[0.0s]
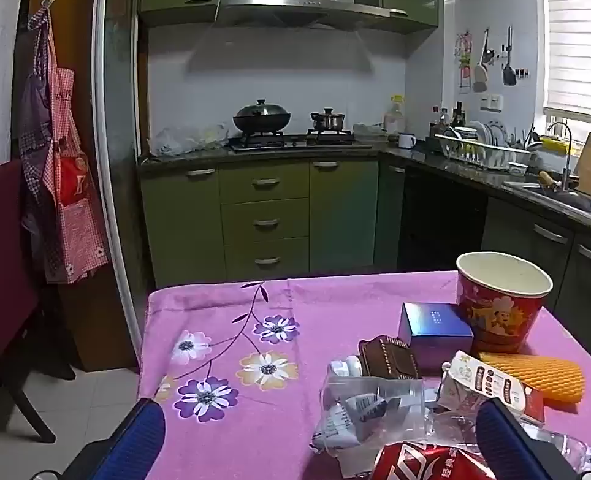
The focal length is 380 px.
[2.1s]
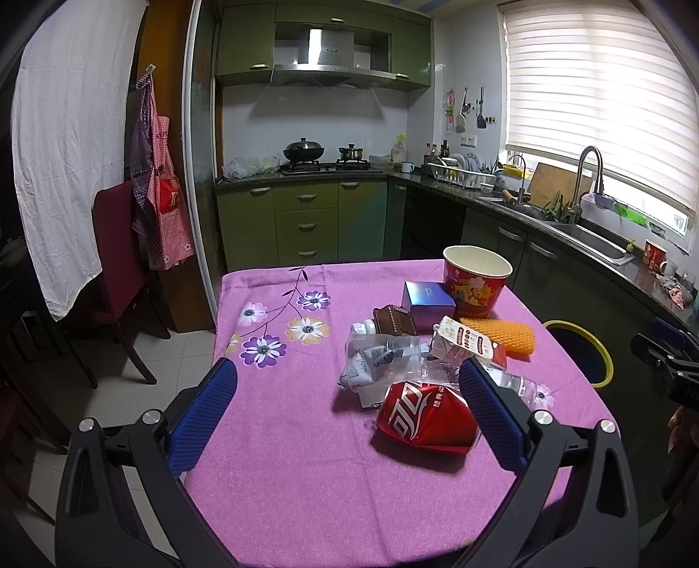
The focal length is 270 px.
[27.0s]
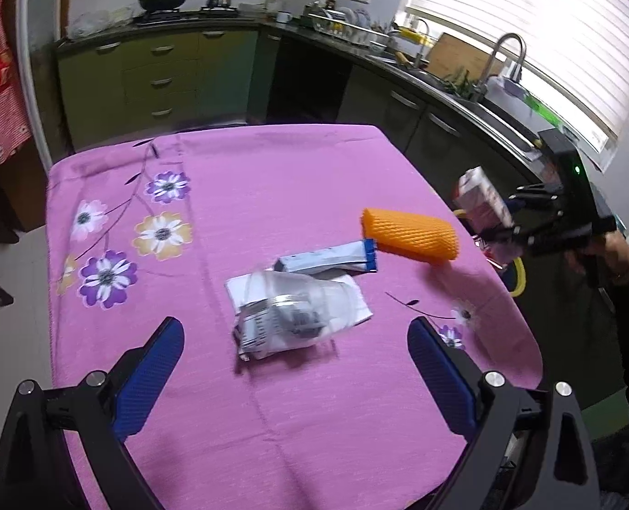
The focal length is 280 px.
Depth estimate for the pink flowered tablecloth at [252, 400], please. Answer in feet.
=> 0.7
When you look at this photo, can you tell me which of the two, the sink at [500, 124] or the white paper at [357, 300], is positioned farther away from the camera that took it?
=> sink
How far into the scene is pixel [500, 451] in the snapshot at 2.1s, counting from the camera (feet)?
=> 0.2
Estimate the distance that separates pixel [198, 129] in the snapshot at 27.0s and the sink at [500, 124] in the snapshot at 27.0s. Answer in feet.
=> 6.1
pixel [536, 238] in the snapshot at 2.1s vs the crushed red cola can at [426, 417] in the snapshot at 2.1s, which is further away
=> pixel [536, 238] in the snapshot at 2.1s
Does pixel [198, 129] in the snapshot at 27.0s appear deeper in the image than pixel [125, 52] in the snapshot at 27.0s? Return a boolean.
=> True
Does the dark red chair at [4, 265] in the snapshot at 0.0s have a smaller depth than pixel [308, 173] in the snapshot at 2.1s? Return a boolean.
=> True
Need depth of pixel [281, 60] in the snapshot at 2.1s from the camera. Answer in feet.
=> 5.4
